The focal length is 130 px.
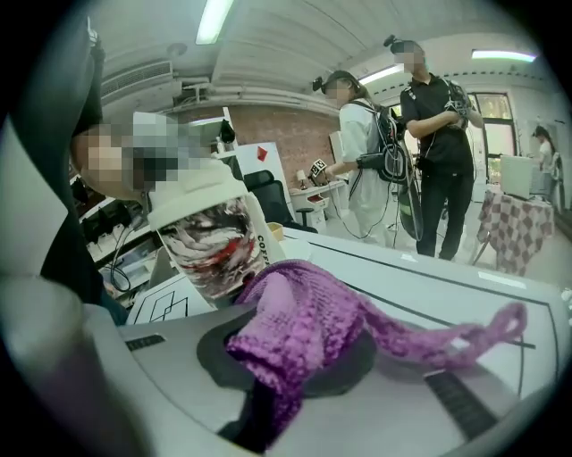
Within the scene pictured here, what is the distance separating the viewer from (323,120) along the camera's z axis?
3032 mm

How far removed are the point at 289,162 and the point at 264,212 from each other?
1696mm

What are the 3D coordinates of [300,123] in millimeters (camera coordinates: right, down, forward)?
(293, -2543, 2683)

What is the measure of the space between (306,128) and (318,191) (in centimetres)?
173.9

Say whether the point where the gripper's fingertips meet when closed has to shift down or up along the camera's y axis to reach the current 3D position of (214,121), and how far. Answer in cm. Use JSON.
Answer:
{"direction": "up", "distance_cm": 132.1}

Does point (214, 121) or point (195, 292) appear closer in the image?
point (195, 292)

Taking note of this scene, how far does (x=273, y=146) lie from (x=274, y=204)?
873 mm

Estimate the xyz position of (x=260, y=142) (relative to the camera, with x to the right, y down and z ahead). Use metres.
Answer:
(-0.525, -1.700, 2.276)

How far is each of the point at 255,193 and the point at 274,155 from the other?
686 mm

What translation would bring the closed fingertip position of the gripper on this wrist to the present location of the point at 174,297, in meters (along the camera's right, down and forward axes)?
(-0.287, 0.118, 0.164)

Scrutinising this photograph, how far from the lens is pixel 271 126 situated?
2.326m

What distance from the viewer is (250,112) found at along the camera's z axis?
2042 millimetres

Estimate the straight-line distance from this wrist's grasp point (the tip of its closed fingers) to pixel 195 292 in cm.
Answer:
29.5

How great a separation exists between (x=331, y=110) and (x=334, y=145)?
103.1cm

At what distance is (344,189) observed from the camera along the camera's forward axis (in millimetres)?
2981

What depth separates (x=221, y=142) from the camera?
1.340 m

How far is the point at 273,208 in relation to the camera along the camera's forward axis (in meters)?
1.662

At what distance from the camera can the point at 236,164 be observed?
1.556m

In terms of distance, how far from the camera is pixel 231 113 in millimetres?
1860

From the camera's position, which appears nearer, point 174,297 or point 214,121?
point 174,297

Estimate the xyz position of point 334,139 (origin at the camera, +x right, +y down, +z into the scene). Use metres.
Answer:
(1.237, -2.460, 3.109)

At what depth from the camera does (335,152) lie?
10.733 ft

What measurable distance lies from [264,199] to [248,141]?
4.682ft
